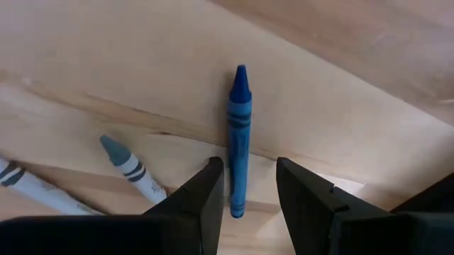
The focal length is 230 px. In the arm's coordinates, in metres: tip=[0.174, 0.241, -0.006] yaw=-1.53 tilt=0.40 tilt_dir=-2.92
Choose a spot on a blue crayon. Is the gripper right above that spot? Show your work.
Blue crayon: at (240, 98)
Going straight down, the gripper lands at: (252, 159)
Offset right in the picture ≈ -0.007 m
Offset up in the picture ≈ 0.040 m
Picture right, in the arm's axes = (cos(yaw), sin(yaw)) = (cos(-1.53), sin(-1.53)) = (0.041, -0.999)
Picture up, in the arm's axes = (-sin(yaw), cos(yaw)) = (0.999, 0.041)
Move = offset right * picture right + offset up * picture up = -0.007 * (0.041, -0.999) + 0.040 * (0.999, 0.041) = (0.040, 0.009) m
Goal = tip + move = (0.174, 0.241) + (0.040, 0.009) = (0.214, 0.250) m
Distance to move = sqrt(0.040^2 + 0.009^2) = 0.041 m
Lined up (within 0.02 m)? 0.041 >= 0.02, so no
